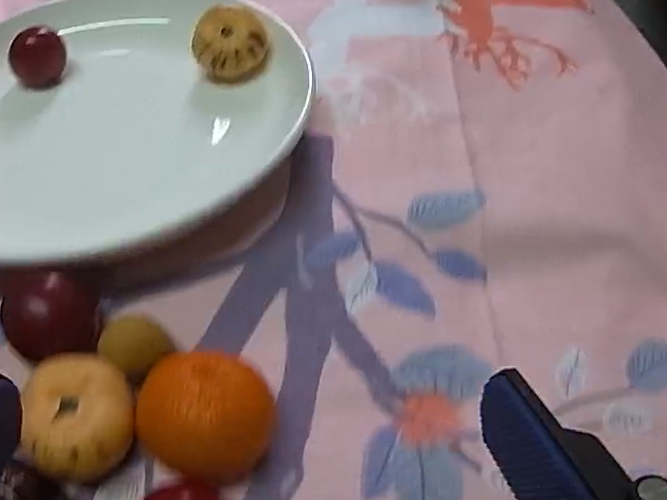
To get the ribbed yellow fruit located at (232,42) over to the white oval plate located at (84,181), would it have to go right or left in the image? left
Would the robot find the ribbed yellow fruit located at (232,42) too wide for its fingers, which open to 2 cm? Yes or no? yes
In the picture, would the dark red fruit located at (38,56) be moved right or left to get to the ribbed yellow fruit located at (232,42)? right
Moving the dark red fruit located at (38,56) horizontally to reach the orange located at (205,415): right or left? right
